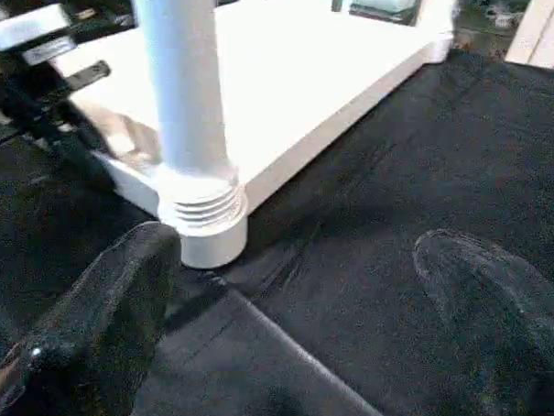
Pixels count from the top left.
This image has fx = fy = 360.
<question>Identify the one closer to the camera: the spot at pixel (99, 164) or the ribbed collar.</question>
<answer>the ribbed collar</answer>
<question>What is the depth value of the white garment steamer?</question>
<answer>not found</answer>
